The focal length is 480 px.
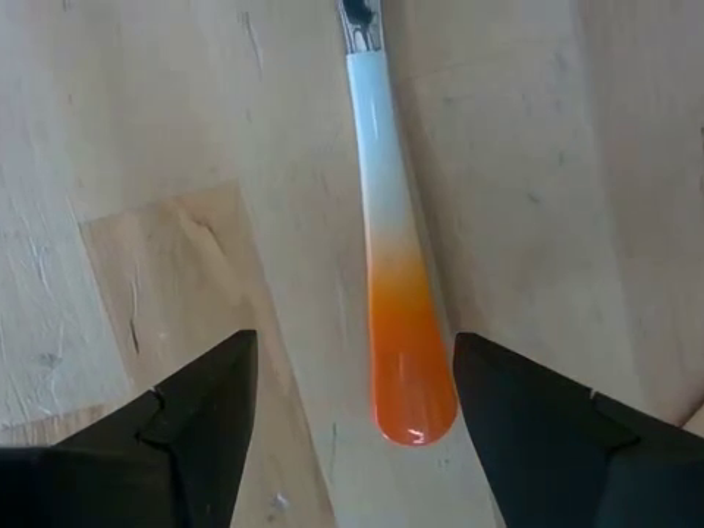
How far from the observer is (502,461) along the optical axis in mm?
87

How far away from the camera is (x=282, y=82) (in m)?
0.12

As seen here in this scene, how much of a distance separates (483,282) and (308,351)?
1.99 inches

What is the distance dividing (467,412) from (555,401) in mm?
30

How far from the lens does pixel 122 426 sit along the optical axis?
61mm

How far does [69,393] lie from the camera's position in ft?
0.41

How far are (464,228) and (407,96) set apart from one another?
1.46 inches

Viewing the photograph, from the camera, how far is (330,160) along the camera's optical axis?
0.403 ft

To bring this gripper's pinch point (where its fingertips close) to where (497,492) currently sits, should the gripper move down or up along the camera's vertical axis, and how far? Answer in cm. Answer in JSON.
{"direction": "down", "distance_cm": 2.2}

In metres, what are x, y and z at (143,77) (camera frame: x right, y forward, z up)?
(-0.053, 0.116, 0.047)

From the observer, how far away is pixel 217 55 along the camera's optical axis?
117 millimetres

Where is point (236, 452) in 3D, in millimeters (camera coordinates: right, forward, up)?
(-22, 87, -35)

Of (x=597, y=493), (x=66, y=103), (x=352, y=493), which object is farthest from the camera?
(x=352, y=493)

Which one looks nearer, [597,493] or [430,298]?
[597,493]

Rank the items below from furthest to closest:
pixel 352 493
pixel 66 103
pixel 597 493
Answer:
pixel 352 493
pixel 66 103
pixel 597 493

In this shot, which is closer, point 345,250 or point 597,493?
point 597,493

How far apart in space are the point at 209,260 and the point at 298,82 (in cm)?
5.1

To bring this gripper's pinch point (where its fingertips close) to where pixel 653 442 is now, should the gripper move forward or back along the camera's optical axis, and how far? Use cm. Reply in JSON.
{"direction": "back", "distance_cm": 4.7}

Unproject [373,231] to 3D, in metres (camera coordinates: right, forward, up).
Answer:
(0.005, 0.121, 0.008)

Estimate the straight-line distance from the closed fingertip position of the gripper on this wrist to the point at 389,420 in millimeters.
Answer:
28

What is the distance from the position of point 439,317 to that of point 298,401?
0.147 ft

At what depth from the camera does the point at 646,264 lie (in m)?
0.13

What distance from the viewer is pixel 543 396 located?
76 mm

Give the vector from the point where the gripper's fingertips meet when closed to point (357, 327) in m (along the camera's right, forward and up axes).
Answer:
(0.000, 0.019, 0.003)

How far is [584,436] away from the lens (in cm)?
6.5

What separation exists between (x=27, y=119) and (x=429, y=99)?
10.3cm
